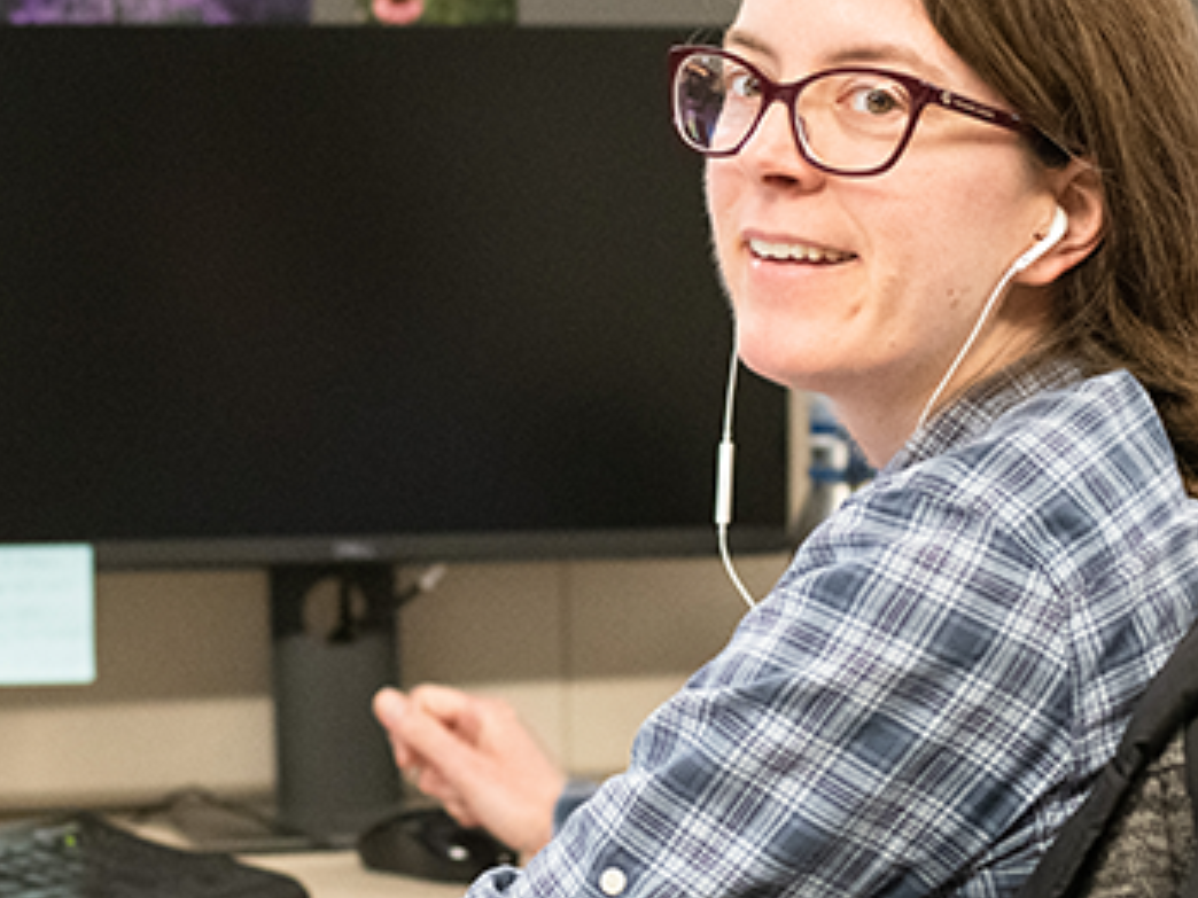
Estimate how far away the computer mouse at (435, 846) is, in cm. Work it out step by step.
Edges: (362, 833), (516, 861)
Actual span ≈ 10.3 cm
Span in pixels = √((516 - 362)² + (861 - 833)²) = 157 px
Focal length ≈ 2130 px
Depth = focal length × actual span / span in pixels = 2130 × 10.3 / 157 = 139.7 cm
